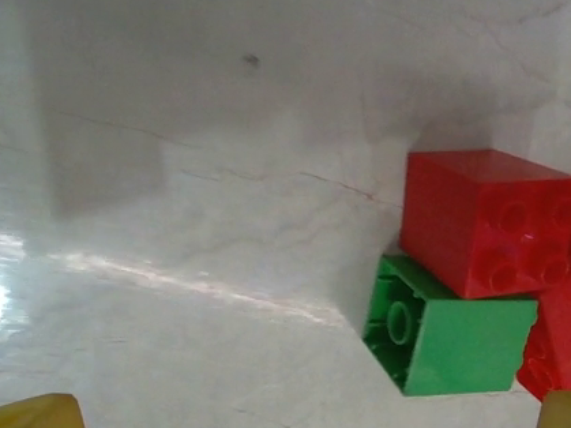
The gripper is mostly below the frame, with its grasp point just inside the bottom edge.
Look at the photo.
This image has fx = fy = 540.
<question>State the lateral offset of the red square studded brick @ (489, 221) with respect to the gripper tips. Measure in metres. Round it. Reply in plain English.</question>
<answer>The left/right gap between the gripper fingers and the red square studded brick @ (489, 221) measures 0.05 m to the right.</answer>
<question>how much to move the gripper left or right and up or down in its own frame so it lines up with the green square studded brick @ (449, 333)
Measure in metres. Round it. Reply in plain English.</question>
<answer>The sideways and vertical offset from the gripper's axis to the green square studded brick @ (449, 333) is 0.04 m to the right and 0.02 m down.</answer>
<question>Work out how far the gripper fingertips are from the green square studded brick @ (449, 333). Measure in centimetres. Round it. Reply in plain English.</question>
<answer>Distance from the claw tips to the green square studded brick @ (449, 333) is estimated at 7 cm.</answer>
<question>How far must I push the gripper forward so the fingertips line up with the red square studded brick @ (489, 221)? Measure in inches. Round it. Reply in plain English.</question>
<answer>The gripper's remaining advance to be level with the red square studded brick @ (489, 221) is 2 in.</answer>
